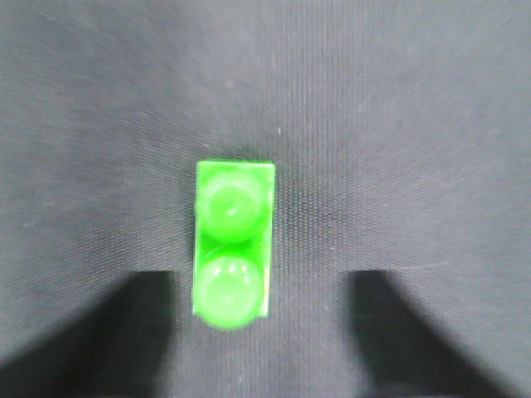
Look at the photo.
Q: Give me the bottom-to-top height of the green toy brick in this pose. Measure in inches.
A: 2.0 inches
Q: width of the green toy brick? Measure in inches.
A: 1.2 inches
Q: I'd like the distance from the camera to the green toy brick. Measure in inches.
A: 6.1 inches
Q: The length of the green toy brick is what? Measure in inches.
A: 2.6 inches
